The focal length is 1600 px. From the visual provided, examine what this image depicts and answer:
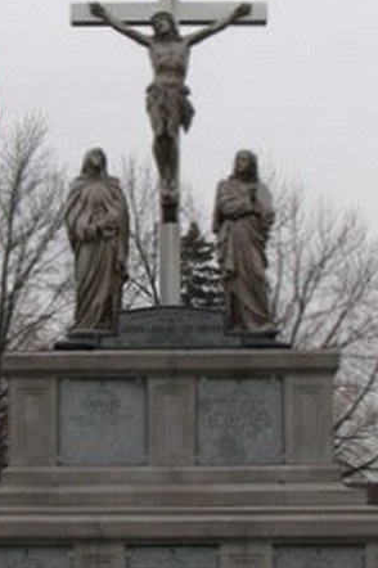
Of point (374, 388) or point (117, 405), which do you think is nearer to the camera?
point (117, 405)

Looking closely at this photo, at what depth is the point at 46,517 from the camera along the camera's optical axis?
1686 centimetres

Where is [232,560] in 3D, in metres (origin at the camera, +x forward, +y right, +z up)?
(16.66, 0.45, -2.89)

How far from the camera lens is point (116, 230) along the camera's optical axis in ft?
63.2

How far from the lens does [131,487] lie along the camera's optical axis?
58.1 feet

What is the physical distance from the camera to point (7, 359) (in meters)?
18.2

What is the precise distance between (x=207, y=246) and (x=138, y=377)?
22063 millimetres

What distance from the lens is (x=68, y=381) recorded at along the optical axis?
59.5ft

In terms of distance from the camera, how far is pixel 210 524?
16.6 m

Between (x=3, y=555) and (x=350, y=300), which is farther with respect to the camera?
(x=350, y=300)

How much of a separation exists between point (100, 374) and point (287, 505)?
258 centimetres

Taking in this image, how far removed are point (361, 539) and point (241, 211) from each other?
451 cm

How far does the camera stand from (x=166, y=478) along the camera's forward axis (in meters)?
17.8

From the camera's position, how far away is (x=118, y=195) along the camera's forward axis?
63.9 ft

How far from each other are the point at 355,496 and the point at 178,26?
22.1 feet

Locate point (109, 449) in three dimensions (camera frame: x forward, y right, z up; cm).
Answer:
(1804, -89, -187)

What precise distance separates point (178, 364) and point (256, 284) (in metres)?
1.77

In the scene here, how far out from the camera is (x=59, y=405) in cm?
1812

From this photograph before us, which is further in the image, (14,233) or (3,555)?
(14,233)

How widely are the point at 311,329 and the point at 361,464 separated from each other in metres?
3.22

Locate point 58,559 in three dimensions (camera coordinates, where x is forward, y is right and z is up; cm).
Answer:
(1668, -136, -288)
